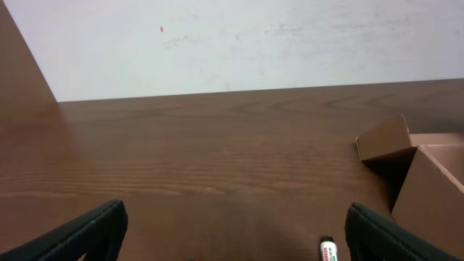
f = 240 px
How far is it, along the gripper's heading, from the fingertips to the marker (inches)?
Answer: Around 3.7 inches
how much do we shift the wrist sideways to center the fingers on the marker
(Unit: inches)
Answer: Right: 3.8 inches
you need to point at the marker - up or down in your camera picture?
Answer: Down
